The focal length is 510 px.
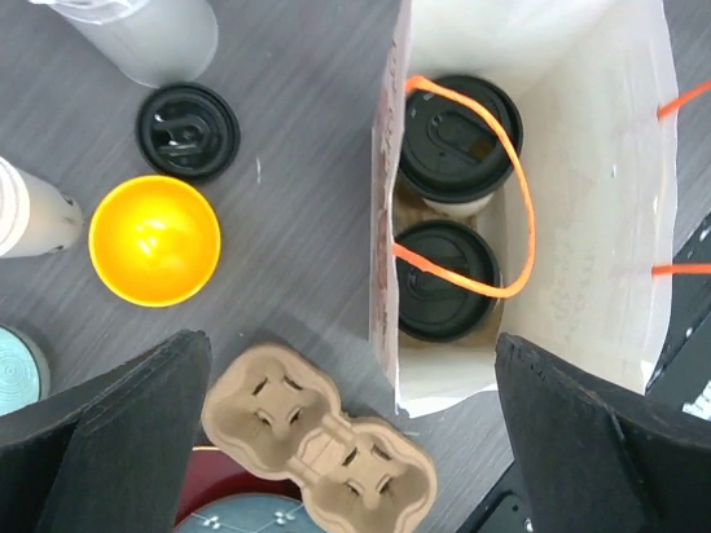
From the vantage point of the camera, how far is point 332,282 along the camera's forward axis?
19.45 inches

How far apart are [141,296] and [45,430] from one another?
0.385 m

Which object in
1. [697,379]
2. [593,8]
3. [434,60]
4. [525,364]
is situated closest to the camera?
[525,364]

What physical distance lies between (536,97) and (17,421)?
36.6 cm

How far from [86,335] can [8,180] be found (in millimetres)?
178

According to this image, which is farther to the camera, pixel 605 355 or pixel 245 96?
pixel 245 96

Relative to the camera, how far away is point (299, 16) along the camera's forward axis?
49.8 centimetres

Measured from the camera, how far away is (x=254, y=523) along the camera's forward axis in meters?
0.469

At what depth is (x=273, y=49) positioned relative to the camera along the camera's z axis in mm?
497

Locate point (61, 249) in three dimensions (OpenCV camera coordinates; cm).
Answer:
(-27.5, -1.6, 47.6)

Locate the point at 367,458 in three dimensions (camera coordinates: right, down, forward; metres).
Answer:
(0.011, 0.181, 0.474)

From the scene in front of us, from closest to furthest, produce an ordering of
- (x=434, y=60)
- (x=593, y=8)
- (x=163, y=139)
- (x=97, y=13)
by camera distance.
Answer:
(x=593, y=8) → (x=434, y=60) → (x=97, y=13) → (x=163, y=139)

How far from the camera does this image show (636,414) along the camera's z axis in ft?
0.268

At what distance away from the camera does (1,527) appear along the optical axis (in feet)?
0.205

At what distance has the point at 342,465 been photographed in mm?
470

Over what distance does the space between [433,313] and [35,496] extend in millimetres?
300

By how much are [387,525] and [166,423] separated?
38.8cm

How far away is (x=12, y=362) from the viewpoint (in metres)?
0.459

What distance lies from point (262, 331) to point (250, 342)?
1.5cm

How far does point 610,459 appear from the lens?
81mm

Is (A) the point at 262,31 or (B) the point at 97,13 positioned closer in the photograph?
(B) the point at 97,13

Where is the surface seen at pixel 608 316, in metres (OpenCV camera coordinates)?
(0.139, 0.027, 0.275)
